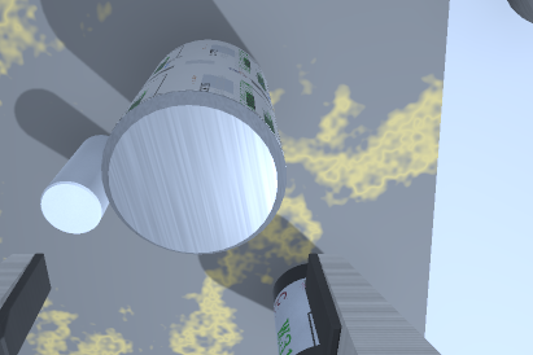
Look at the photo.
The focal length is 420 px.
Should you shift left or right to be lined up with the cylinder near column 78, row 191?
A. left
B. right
A
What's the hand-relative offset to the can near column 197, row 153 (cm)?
0.2 cm right, 0.2 cm up and 6.3 cm forward
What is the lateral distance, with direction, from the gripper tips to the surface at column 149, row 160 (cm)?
1.6 cm left
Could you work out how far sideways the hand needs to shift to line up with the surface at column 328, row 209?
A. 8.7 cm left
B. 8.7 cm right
B
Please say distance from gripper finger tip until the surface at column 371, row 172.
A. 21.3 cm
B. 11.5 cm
A
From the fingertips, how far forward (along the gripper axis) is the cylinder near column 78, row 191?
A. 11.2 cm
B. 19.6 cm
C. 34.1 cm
A
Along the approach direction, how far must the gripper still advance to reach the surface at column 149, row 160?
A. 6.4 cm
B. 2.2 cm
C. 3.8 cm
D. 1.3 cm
A
